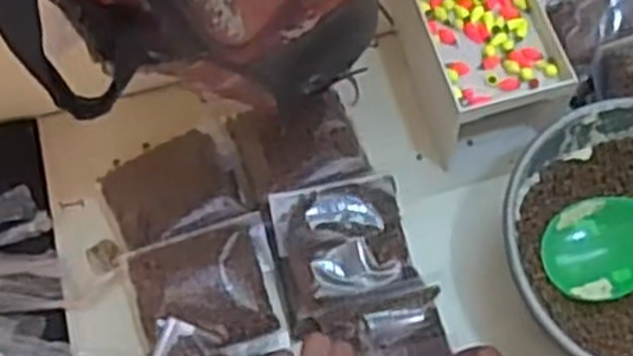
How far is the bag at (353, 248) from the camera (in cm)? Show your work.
Endpoints: (279, 258), (403, 226)
Real size ≈ 9.2 cm
Size in the image = √((403 − 279)² + (258 − 226)²) = 128 px
Focal length ≈ 920 px
Distance = focal length × real size ÷ size in the image = 920 × 9.2 ÷ 128 = 66.1 cm
